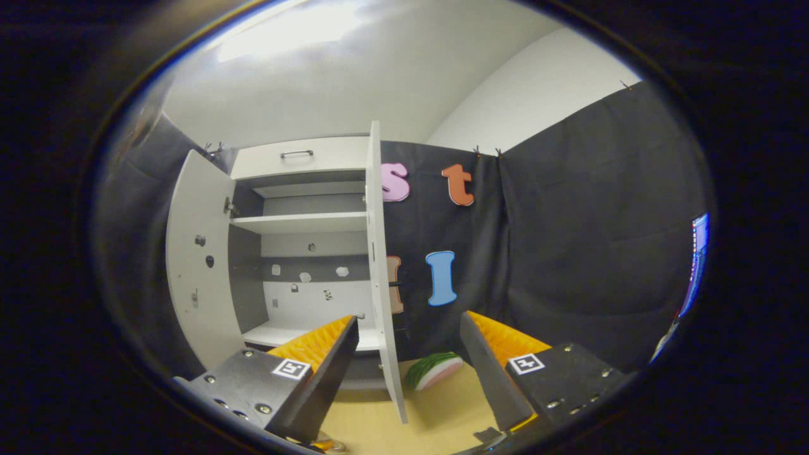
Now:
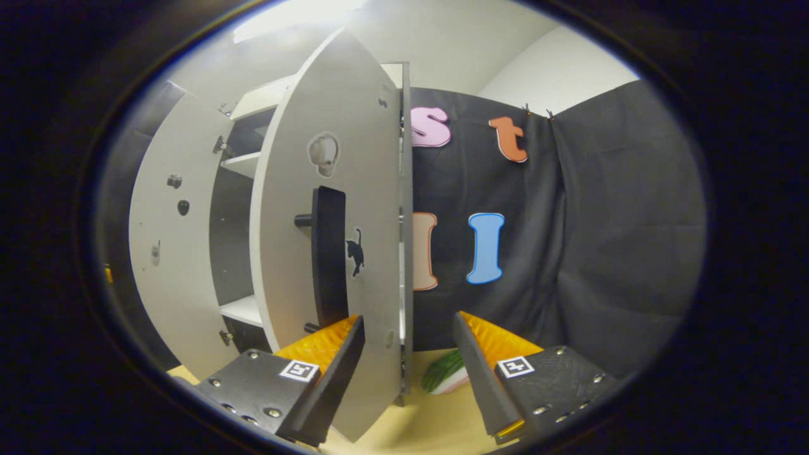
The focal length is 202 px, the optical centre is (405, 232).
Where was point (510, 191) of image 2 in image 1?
[460, 230]
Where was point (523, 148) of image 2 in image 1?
[470, 191]
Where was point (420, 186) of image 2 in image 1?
[388, 234]
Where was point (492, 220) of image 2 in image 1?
[445, 256]
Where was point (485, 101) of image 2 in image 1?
[439, 150]
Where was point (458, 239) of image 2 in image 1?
[418, 273]
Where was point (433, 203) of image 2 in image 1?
[397, 248]
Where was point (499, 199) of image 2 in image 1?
[451, 238]
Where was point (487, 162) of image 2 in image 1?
[439, 209]
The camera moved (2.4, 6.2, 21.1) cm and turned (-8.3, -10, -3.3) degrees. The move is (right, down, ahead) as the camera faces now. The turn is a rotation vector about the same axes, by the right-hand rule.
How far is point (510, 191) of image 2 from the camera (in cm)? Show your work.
Same point in image 1: (460, 230)
Lens distortion: too large to triangulate
Estimated depth ≈ 74.3 cm
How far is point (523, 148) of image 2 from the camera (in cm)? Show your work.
Same point in image 1: (470, 191)
Lens distortion: too large to triangulate
Estimated depth ≈ 75.5 cm
